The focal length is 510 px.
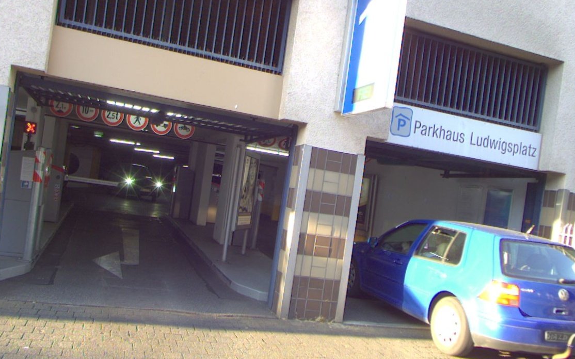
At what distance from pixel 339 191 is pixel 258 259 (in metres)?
3.78

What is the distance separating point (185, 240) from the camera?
1115 centimetres

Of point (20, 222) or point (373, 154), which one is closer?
point (20, 222)

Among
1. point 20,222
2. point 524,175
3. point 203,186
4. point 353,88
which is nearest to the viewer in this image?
point 353,88

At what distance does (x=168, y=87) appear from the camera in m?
5.66

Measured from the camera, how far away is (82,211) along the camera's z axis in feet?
44.8

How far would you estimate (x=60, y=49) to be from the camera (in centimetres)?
525

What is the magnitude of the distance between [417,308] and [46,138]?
31.8ft

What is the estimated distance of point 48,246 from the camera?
8.17 m

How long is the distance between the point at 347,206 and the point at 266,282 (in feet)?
6.72

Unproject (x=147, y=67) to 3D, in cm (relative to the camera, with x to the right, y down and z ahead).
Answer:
(-155, -118, 558)

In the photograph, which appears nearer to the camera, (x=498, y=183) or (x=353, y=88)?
(x=353, y=88)

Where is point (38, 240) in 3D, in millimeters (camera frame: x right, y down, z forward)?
(-3529, 830, 7009)

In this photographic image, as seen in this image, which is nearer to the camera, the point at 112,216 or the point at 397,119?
the point at 397,119

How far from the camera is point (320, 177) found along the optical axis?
6082 millimetres

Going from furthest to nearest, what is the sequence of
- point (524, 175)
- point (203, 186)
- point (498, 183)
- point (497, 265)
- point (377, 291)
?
point (203, 186), point (498, 183), point (524, 175), point (377, 291), point (497, 265)

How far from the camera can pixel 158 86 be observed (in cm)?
562

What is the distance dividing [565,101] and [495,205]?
7.12 feet

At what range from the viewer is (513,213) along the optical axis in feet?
28.0

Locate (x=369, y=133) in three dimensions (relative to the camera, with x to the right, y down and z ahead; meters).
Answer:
(1.00, -0.53, 6.33)

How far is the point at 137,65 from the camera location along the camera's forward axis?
5521 mm

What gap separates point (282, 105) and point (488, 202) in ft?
16.0

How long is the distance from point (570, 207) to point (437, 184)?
327 centimetres
